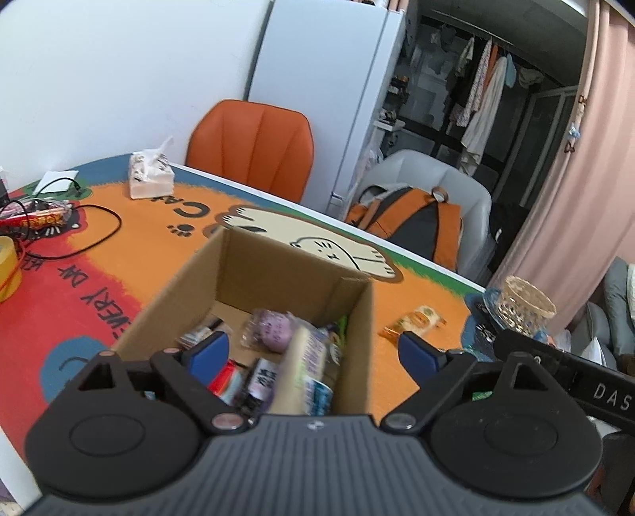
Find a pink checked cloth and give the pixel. Not in view
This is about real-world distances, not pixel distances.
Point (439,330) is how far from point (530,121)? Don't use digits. Three hundred twenty-one centimetres
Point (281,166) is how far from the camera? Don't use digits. One hundred eight centimetres
